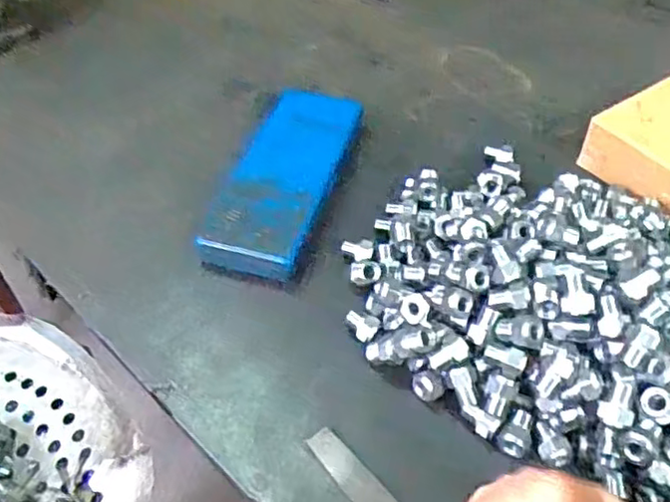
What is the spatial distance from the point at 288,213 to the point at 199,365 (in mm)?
159

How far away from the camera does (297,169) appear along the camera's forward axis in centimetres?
63.4

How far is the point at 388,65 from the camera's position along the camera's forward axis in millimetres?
804

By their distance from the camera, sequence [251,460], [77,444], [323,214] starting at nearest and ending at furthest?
1. [251,460]
2. [77,444]
3. [323,214]

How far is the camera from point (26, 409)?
21.96 inches

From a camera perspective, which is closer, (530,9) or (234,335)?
(234,335)

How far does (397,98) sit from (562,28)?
0.312 metres

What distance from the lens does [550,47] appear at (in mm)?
875

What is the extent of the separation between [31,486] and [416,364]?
30.5cm

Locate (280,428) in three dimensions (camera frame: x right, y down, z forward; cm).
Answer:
(-4.0, 13.1, 49.4)

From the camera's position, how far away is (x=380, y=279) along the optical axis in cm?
55.4

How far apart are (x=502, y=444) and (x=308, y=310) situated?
0.186 metres

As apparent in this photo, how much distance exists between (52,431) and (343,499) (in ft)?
0.802

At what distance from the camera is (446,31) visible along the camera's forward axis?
875 mm

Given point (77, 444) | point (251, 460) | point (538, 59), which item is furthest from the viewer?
point (538, 59)

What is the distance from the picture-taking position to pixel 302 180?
62.9 centimetres

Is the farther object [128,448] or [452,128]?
[452,128]

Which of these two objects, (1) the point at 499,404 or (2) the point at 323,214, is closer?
(1) the point at 499,404

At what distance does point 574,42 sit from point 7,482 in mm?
814

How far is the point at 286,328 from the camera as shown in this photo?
0.556 meters

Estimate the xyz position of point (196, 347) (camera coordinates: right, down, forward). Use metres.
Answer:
(-0.111, 0.077, 0.541)

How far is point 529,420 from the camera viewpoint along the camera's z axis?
0.481 m

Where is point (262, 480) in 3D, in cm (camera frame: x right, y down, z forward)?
(-5.0, 15.9, 46.5)
